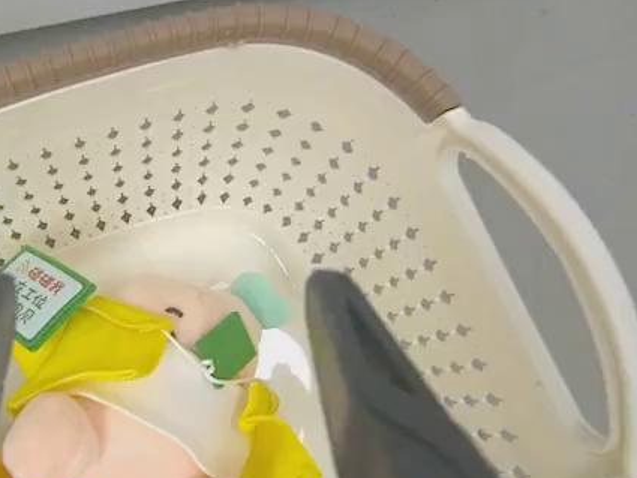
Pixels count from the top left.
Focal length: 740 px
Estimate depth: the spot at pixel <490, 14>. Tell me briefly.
The depth is 17.2 in.
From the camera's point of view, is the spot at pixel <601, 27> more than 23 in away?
No.
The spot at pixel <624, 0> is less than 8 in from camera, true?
No.
